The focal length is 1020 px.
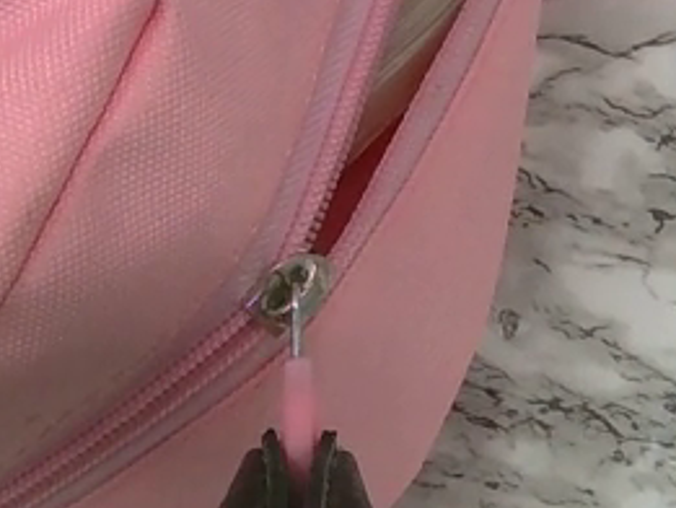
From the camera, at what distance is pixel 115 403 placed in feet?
0.478

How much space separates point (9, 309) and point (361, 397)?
6.9 cm

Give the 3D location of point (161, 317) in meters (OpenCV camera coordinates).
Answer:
(-0.024, 0.009, 0.138)

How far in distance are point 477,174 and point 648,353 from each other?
7.6 centimetres

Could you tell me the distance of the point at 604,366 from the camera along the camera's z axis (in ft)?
0.768

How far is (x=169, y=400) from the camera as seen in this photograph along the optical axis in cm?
15.0

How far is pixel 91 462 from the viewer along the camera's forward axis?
0.494 ft

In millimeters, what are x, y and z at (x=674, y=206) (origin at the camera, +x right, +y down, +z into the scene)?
(79, -11, 239)

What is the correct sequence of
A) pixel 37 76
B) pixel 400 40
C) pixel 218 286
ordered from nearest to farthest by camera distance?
pixel 37 76 → pixel 218 286 → pixel 400 40

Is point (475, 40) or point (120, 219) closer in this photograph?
point (120, 219)

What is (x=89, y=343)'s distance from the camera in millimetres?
134

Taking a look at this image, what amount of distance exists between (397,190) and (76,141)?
0.200ft

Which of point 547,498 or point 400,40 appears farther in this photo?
point 547,498

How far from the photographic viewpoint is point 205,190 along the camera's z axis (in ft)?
0.436

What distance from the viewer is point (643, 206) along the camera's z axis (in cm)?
24.0

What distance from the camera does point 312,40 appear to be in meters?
0.146

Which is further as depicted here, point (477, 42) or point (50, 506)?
point (477, 42)

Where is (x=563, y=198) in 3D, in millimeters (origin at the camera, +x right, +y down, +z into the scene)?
(54, -13, 245)

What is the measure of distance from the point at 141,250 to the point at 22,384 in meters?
0.024

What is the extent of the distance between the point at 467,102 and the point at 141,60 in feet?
0.229

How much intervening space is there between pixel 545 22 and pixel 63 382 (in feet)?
0.542

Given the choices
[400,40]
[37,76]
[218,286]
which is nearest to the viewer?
[37,76]

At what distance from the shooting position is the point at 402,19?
16.2cm
